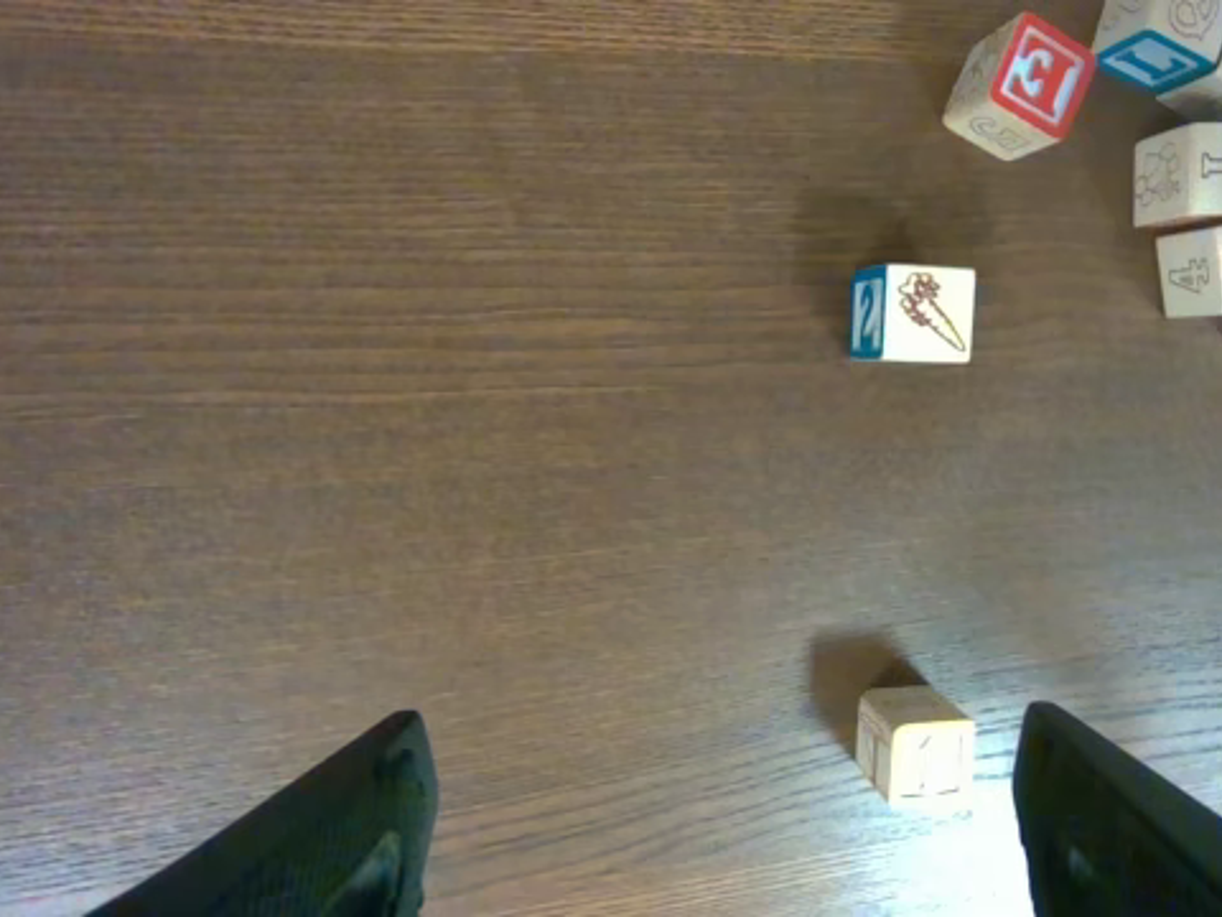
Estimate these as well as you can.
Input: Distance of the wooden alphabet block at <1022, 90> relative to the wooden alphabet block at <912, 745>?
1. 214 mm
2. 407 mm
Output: 1
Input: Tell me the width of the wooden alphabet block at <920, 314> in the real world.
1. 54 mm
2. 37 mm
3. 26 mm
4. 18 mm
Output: 2
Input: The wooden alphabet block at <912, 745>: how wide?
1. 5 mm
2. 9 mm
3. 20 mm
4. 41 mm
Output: 4
